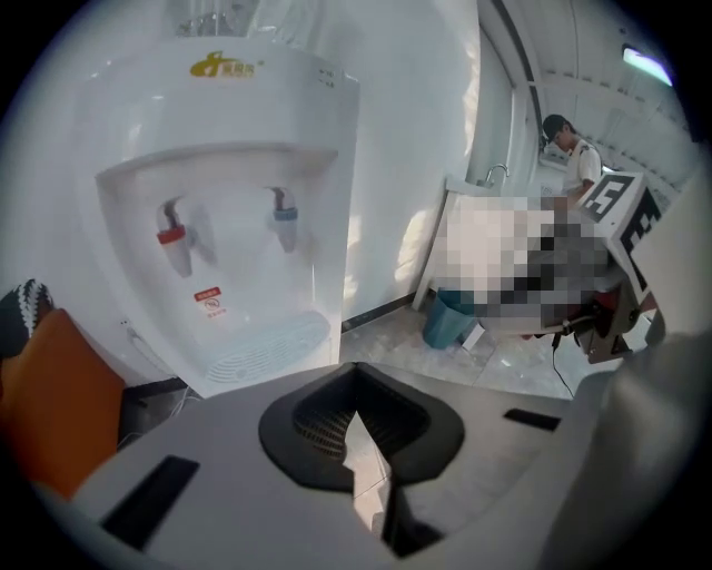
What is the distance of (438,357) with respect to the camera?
2.555 ft

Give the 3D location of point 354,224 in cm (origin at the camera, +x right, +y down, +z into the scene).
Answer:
(0.1, -20.5, 57.0)

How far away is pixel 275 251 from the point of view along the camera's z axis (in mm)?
212

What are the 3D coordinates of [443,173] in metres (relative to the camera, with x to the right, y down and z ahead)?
(0.433, -0.531, 0.670)

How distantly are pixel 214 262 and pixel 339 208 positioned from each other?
174 mm

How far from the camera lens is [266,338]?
26.8cm

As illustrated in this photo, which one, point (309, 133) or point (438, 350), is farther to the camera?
point (438, 350)

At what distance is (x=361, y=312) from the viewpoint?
0.869 metres

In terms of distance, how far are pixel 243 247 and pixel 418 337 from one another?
93.8 cm

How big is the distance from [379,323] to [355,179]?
761mm

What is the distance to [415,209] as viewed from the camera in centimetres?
70.0

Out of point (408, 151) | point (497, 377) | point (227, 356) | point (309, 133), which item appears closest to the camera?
point (309, 133)

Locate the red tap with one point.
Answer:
(176, 237)

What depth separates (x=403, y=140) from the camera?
48.0cm

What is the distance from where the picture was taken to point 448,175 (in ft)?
2.278

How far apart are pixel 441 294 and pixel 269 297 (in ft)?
2.708

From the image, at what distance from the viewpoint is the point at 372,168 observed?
48.6 centimetres

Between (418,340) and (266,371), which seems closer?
(266,371)
